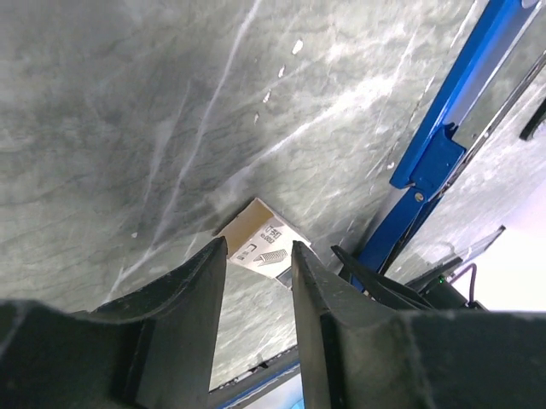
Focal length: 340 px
[request] How far forward of the tool tip is the small box at column 258, row 236, along the tool axis? I need it in mm.
[reply] Approx. 8 millimeters.
